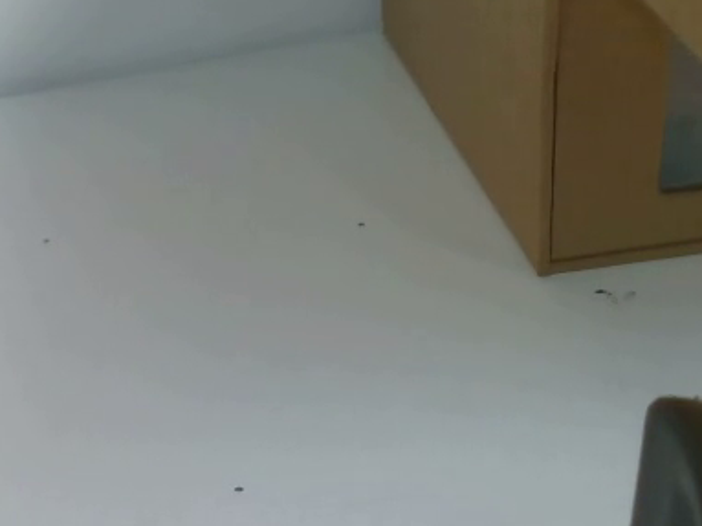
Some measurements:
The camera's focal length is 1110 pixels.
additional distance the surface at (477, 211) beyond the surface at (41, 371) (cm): 8.0
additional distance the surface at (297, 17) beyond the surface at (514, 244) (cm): 17.3
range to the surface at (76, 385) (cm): 37.1
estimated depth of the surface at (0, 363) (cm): 38.5
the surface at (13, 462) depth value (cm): 34.1
